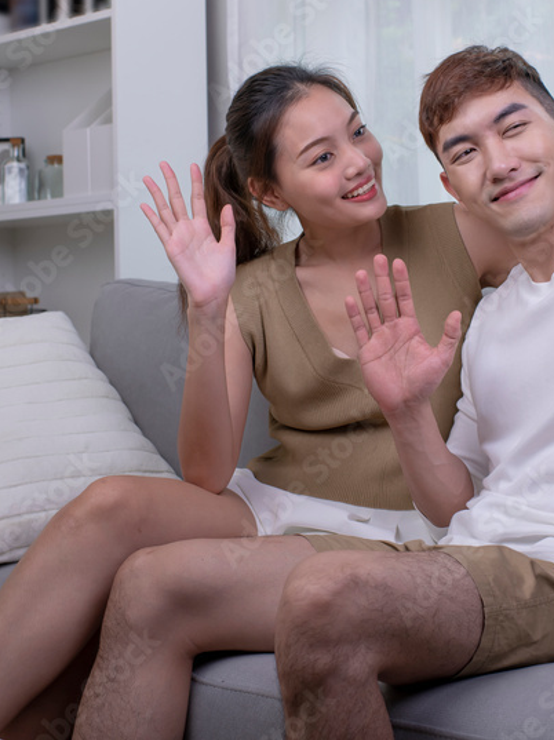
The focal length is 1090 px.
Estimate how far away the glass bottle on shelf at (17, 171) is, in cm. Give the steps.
Edges: (15, 137), (15, 203)
Actual span: about 17.9 cm
Span in the image = 203 - 137 = 66 px
Distance from the camera = focal length * actual span / span in the image = 1090 * 17.9 / 66 = 295.6 cm
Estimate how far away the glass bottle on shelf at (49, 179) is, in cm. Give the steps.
Edges: (50, 155), (50, 199)
Actual span: about 11.9 cm
Span in the image = 199 - 155 = 44 px
Distance from the camera = focal length * actual span / span in the image = 1090 * 11.9 / 44 = 294.8 cm
